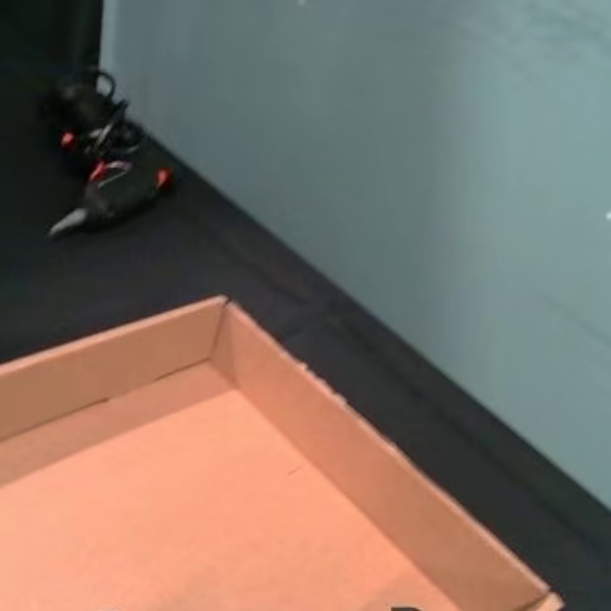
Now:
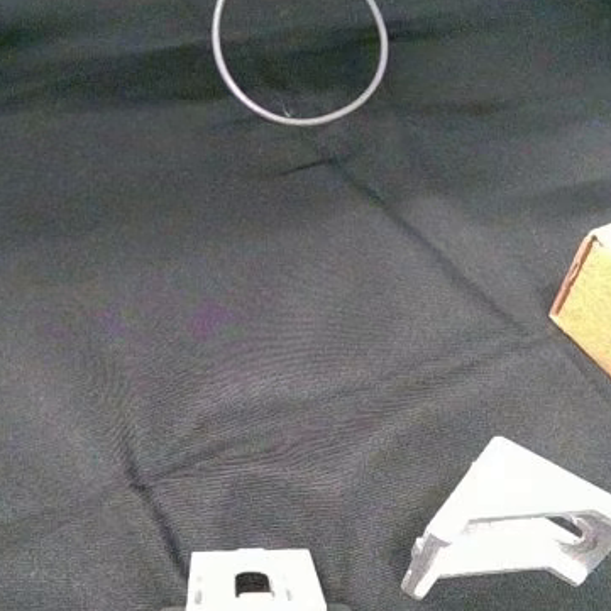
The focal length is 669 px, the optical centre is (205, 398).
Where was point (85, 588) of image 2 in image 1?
out of view
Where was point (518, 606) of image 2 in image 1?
out of view
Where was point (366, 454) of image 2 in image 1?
out of view
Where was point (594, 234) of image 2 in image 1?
out of view
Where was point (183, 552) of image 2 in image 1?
out of view
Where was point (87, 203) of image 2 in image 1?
out of view
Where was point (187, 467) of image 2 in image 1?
out of view
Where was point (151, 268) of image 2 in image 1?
out of view
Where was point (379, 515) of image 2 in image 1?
out of view
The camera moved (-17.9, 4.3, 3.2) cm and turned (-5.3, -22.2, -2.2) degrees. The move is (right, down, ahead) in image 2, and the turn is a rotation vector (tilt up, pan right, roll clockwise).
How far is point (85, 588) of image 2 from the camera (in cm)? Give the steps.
Match in image 1: out of view, so can't triangulate
Estimated depth ≈ 19.5 cm
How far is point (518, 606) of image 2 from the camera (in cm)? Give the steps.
Match in image 1: out of view, so can't triangulate
Estimated depth ≈ 18.9 cm
